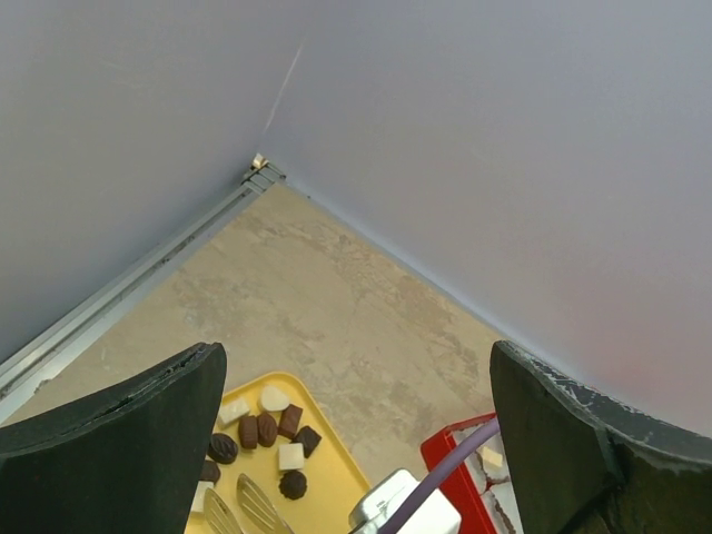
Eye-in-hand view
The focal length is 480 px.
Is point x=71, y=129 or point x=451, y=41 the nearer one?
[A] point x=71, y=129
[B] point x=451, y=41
A

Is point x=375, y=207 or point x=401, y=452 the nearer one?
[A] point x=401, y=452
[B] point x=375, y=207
A

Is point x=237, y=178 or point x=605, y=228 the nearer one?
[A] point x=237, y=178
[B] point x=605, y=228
B

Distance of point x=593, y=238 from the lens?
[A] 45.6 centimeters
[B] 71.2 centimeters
B

